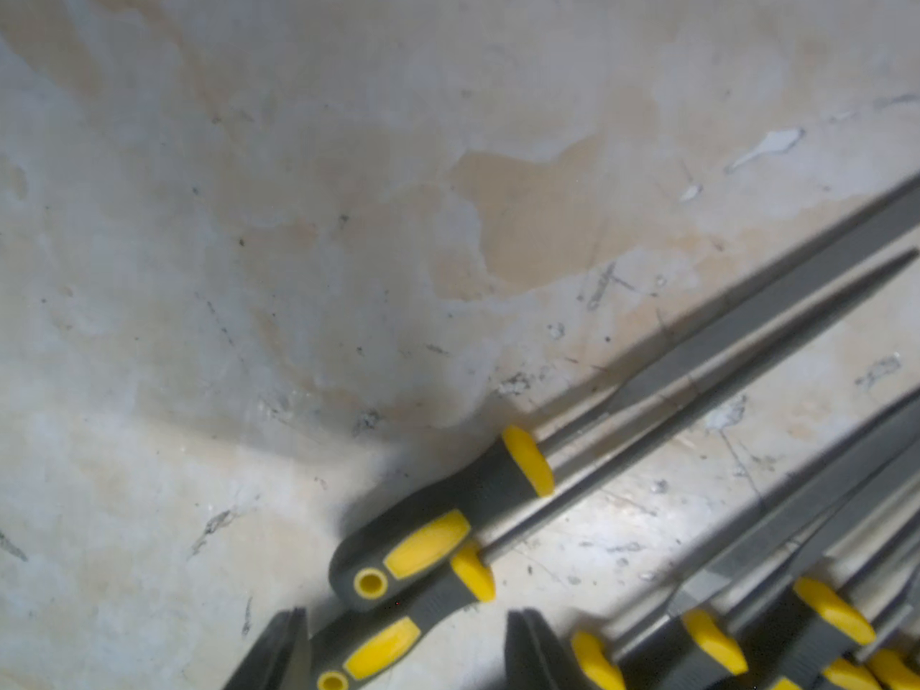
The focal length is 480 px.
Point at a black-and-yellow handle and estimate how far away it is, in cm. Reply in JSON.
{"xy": [409, 540], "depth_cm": 11.7}
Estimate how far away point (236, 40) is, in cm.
10.2
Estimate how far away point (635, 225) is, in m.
0.10
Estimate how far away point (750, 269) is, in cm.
10.6
